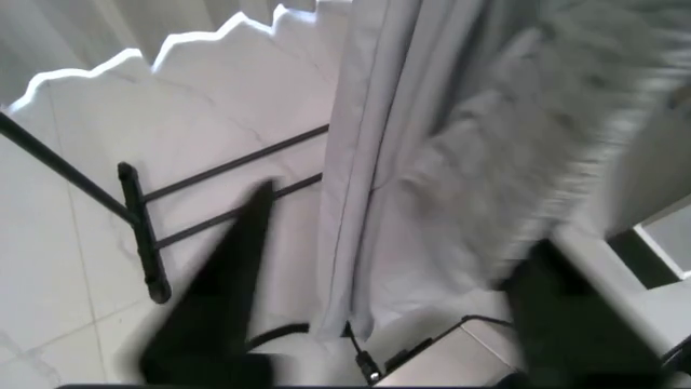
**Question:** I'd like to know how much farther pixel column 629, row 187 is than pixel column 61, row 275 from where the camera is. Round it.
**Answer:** I'd say 0.18 m.

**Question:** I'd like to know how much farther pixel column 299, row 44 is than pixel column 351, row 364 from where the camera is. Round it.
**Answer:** I'd say 0.46 m.

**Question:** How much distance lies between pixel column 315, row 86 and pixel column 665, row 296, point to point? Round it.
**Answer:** Best guess: 1.13 m.

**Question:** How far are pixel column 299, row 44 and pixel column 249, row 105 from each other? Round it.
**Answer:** About 0.31 m, straight-line.

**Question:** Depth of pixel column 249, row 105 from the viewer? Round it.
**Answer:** It's roughly 1.10 m from the lens.

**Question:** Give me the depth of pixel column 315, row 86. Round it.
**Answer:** Roughly 1.15 m from the viewpoint.

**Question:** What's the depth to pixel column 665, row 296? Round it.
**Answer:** 0.88 m.

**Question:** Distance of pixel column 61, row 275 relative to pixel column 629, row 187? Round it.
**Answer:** About 1.56 m.

